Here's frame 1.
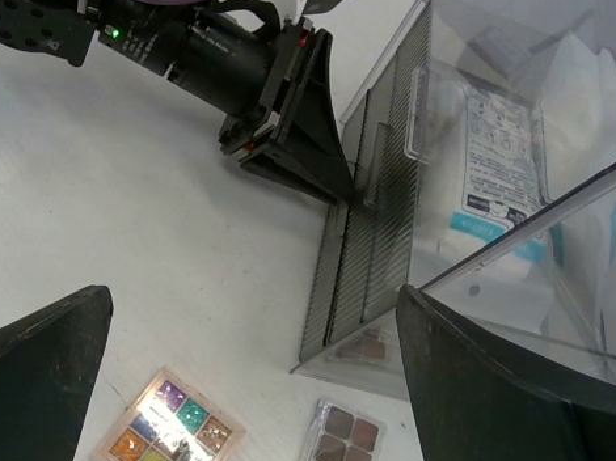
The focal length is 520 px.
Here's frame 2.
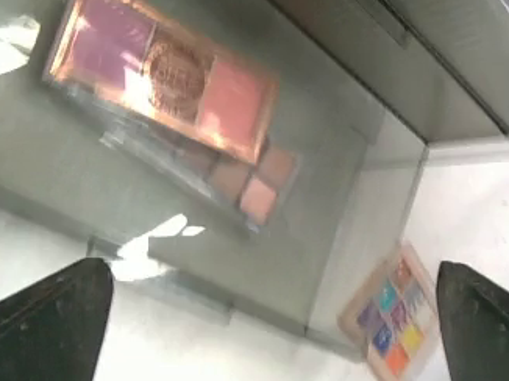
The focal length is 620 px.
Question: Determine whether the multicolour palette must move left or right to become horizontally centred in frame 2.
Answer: left

